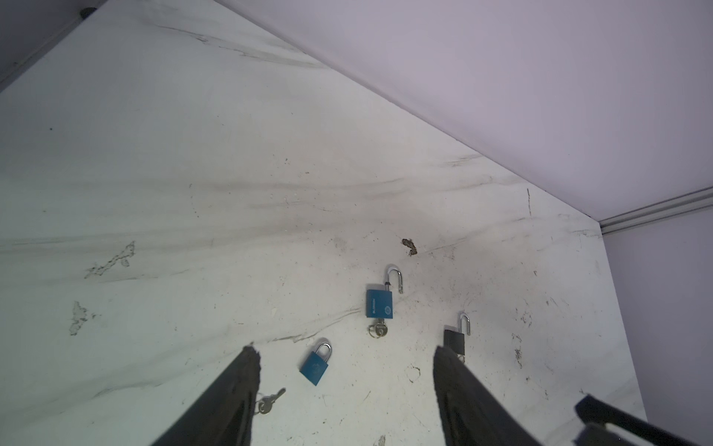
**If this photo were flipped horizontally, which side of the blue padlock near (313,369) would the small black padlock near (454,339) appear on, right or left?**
left

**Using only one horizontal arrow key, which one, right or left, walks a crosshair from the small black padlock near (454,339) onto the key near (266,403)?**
left

